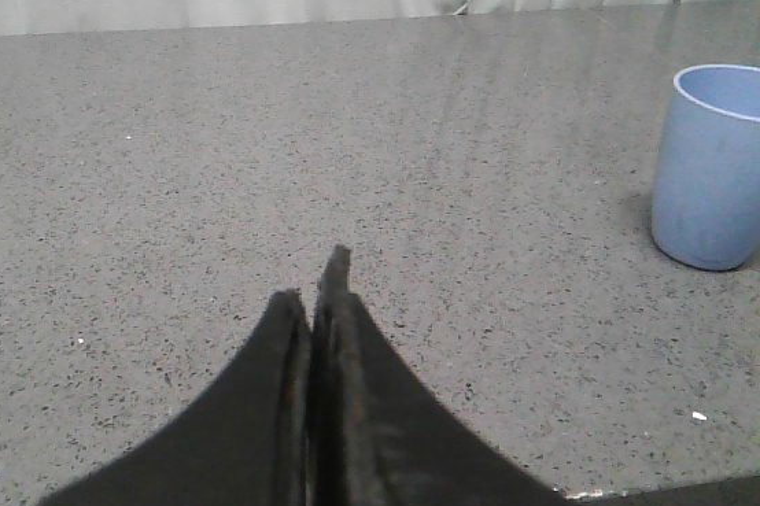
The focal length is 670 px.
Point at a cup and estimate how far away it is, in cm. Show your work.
Location: (707, 187)
Edge pixels: (705, 65), (705, 269)
Apparent size = 269 − 65 = 204 px
Actual size ≈ 12.1 cm
Depth = focal length × actual size / apparent size = 670 × 12.1 / 204 = 39.7 cm
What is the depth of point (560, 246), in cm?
42.9
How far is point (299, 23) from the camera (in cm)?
81.8
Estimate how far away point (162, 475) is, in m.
0.063
